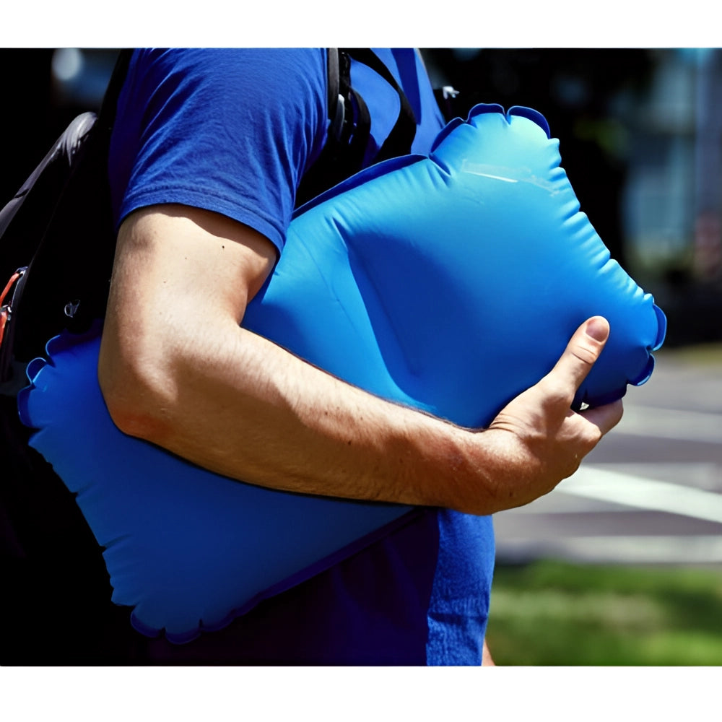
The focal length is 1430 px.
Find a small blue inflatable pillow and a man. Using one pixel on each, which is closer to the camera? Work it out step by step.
Small blue inflatable pillow: at (373, 322), depth ≈ 104.0 cm
Man: at (281, 404), depth ≈ 93.4 cm
Comparison: 93.4 < 104.0
Answer: man
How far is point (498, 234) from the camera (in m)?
1.057
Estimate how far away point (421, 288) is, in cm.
104.2
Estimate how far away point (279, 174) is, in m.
0.940
